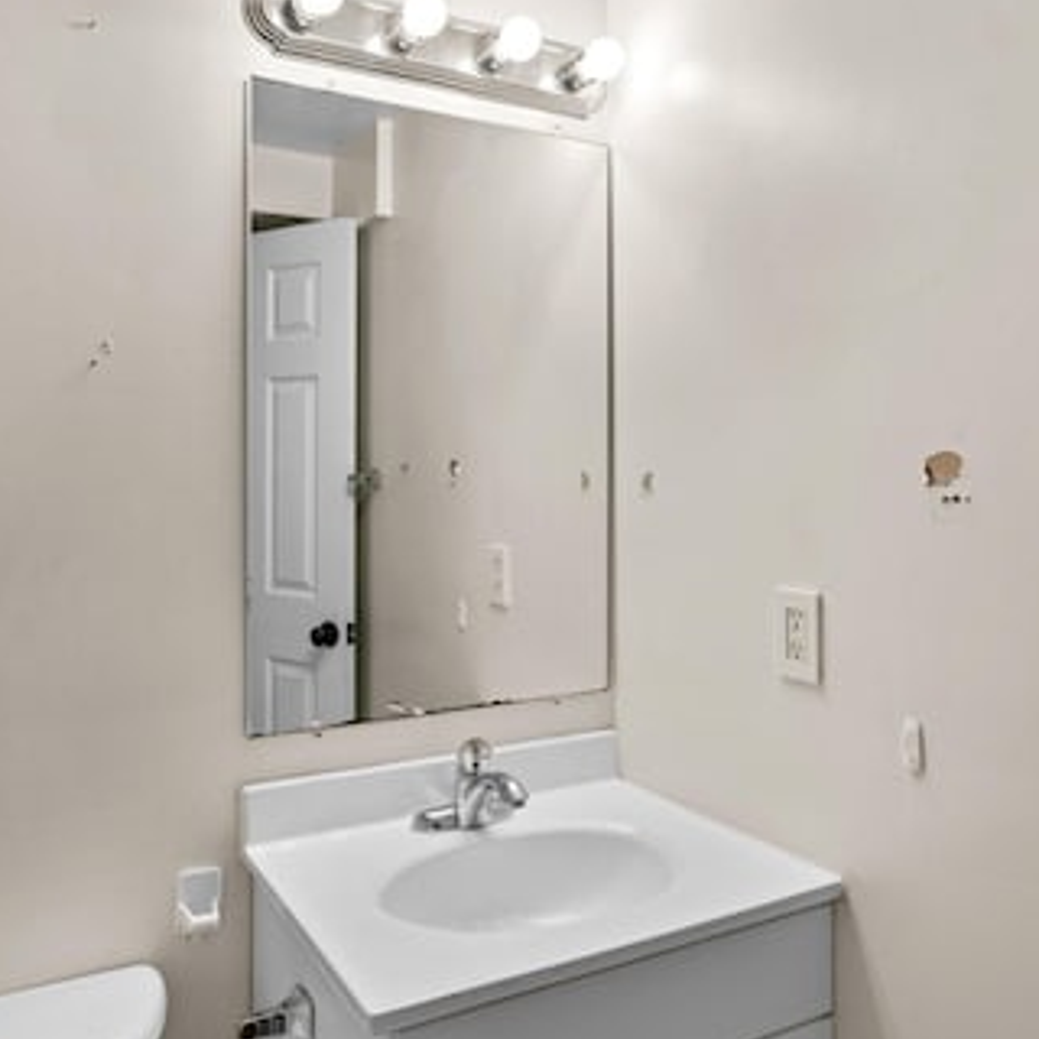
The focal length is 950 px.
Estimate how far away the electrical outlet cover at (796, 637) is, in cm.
129.0
